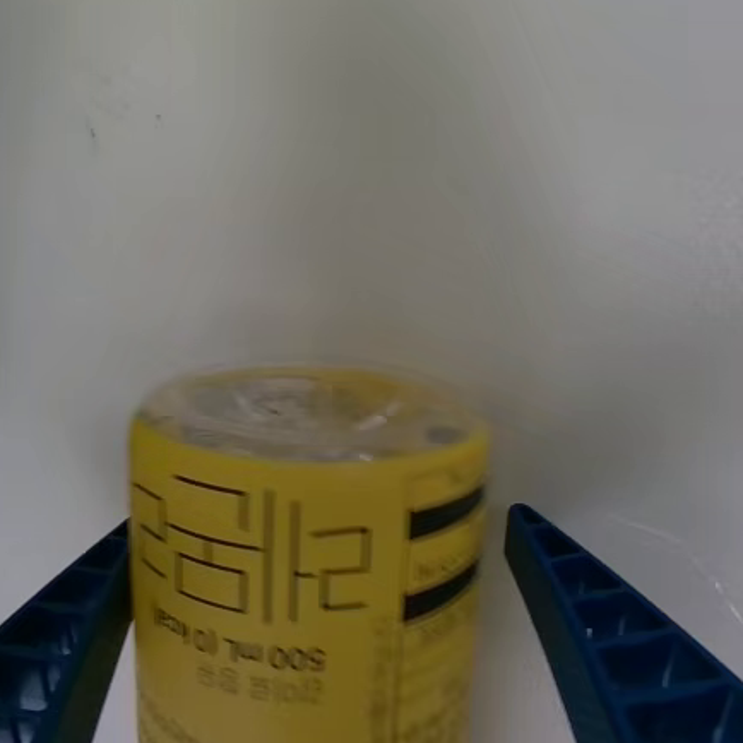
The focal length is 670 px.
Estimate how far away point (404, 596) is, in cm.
9.8
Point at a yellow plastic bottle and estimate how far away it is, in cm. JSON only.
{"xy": [307, 610], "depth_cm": 9.4}
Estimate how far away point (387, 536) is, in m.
0.10
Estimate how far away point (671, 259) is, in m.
0.12
